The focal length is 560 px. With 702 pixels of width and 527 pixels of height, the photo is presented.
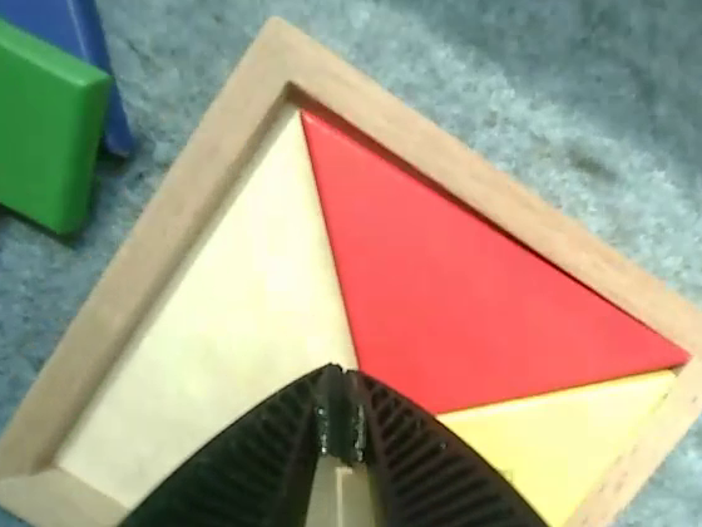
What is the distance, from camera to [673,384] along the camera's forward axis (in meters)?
0.116

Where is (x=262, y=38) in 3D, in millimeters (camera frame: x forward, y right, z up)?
(116, -18, 45)

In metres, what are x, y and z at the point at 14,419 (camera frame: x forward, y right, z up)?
(0.125, -0.072, -0.034)

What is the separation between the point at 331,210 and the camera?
0.119 m

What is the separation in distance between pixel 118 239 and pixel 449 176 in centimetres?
7.3

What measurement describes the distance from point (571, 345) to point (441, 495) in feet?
0.156

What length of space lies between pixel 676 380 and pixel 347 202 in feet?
0.259

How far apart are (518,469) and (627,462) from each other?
23 mm

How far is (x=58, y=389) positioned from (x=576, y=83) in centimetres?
12.8

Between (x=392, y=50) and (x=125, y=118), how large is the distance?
0.192 feet

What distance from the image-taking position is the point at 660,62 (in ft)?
0.388

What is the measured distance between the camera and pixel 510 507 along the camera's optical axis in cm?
8.5

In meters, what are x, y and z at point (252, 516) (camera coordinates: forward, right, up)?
(0.083, -0.014, -0.037)

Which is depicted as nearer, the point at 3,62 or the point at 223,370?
the point at 3,62

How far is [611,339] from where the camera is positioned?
0.382ft

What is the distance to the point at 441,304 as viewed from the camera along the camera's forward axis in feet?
0.391

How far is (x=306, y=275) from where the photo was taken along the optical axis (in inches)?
4.85

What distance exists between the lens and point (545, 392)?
12.0 centimetres

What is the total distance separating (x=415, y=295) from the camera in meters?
0.120
